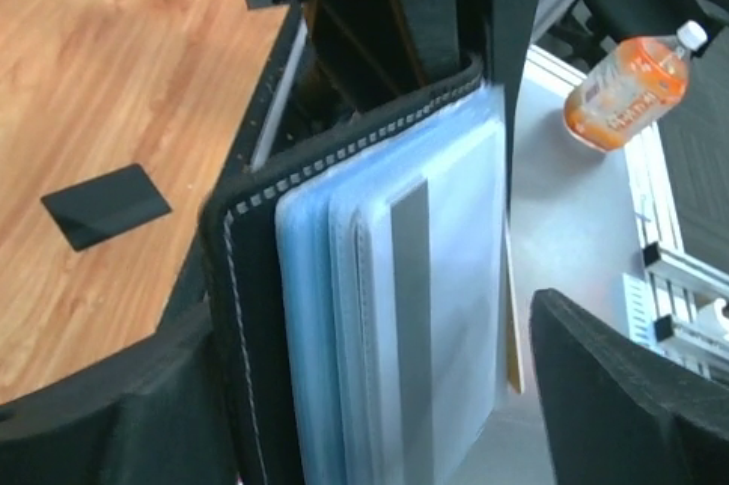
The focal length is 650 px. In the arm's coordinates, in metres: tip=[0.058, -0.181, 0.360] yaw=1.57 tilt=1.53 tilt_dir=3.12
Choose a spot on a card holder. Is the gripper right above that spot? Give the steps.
Card holder: pixel (240, 211)
Where the gripper would land: (388, 287)
Offset right in the picture ≈ -0.045 m
Offset up in the picture ≈ -0.021 m (measured parallel to the ground, though from here the point appears above the landing spot)
Picture right, in the arm's axes = (cos(yaw), sin(yaw)) = (cos(1.57), sin(1.57)) = (0.001, 1.000)
Picture up, in the arm's axes = (-sin(yaw), cos(yaw)) = (-1.000, 0.001)
Move = offset right × picture right + offset up × picture up = -0.045 × (0.001, 1.000) + (-0.021) × (-1.000, 0.001) = (0.021, -0.045) m
Target = tip + move = (0.058, -0.181) + (0.021, -0.045) = (0.079, -0.226) m
Length of the move = √(0.021² + (-0.045)²) = 0.050 m
Lined up (within 0.02 m)? 0.050 ≥ 0.02, so no
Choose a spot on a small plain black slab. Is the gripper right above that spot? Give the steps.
Small plain black slab: pixel (115, 201)
Where the gripper would land: (388, 287)
Offset right in the picture ≈ -0.070 m
Offset up in the picture ≈ 0.236 m
Picture right, in the arm's axes = (cos(yaw), sin(yaw)) = (cos(1.57), sin(1.57)) = (0.001, 1.000)
Picture up, in the arm's axes = (-sin(yaw), cos(yaw)) = (-1.000, 0.001)
Move = offset right × picture right + offset up × picture up = -0.070 × (0.001, 1.000) + 0.236 × (-1.000, 0.001) = (-0.236, -0.070) m
Target = tip + move = (0.058, -0.181) + (-0.236, -0.070) = (-0.178, -0.251) m
Length of the move = √((-0.236)² + (-0.070)²) = 0.246 m
Lined up (within 0.02 m)? 0.246 ≥ 0.02, so no
